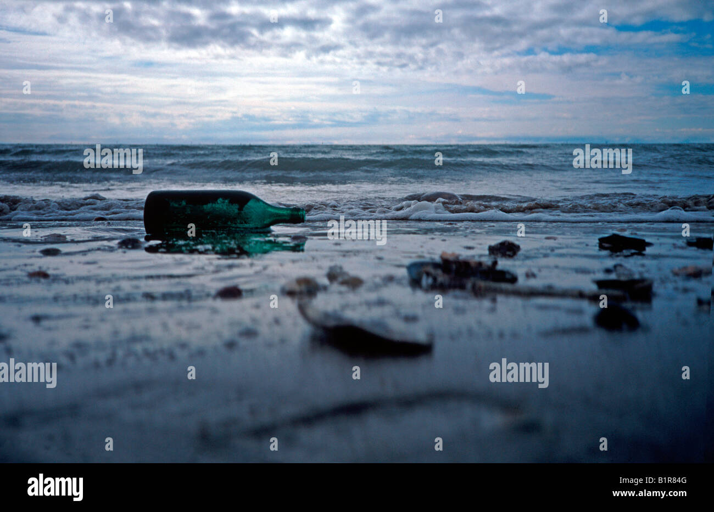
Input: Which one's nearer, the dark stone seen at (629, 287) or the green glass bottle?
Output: dark stone
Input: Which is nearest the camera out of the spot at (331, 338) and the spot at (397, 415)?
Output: spot at (397, 415)
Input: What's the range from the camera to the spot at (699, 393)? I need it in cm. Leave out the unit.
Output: 51.5
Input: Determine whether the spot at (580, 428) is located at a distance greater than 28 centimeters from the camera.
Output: Yep
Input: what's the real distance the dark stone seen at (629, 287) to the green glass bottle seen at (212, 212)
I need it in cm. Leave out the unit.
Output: 71.4
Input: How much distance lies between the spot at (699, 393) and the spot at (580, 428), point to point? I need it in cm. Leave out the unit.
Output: 12.4
